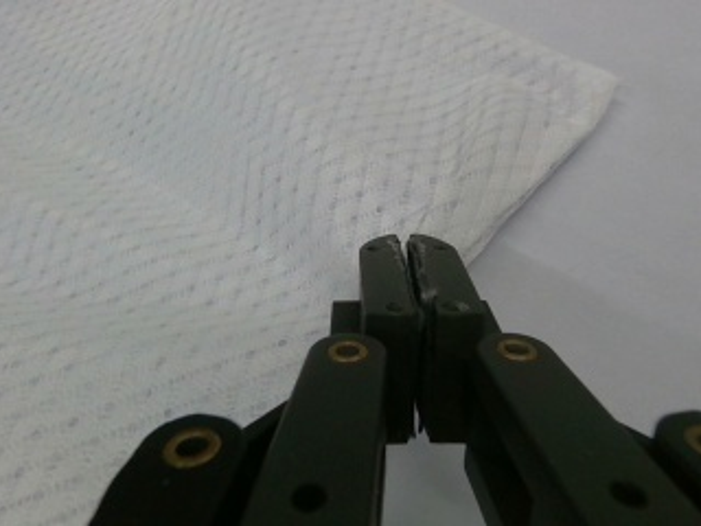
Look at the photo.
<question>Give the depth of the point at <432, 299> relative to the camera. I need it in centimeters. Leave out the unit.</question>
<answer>7.6</answer>
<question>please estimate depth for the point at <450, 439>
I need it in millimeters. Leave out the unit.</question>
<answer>76</answer>
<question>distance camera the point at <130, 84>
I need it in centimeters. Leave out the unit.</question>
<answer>17.4</answer>
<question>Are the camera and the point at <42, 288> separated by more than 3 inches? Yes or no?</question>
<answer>Yes</answer>
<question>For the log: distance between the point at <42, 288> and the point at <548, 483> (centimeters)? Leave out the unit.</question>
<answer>14.0</answer>
